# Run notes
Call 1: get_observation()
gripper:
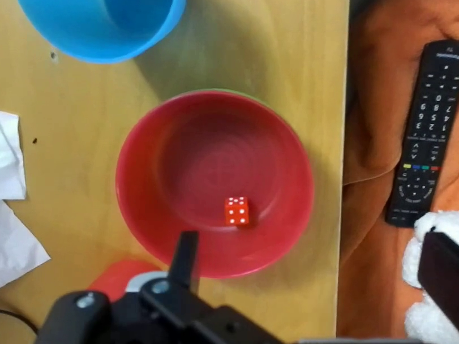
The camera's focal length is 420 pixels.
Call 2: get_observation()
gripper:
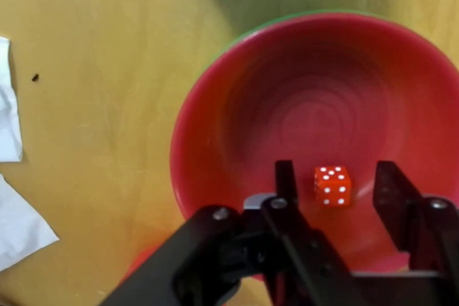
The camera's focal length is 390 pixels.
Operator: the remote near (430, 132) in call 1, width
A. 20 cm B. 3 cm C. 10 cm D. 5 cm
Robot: D.
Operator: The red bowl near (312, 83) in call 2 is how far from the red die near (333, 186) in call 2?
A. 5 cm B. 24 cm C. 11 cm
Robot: A.
